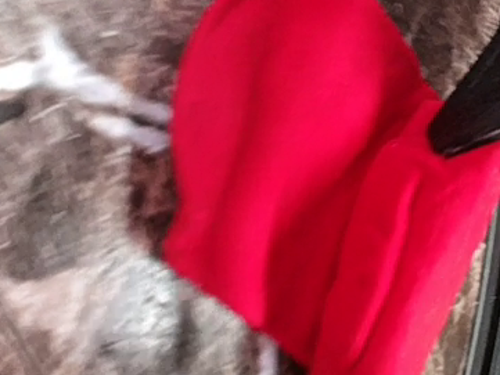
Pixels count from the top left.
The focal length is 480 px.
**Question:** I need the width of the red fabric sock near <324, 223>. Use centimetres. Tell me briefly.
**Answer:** 7.2 cm or so.

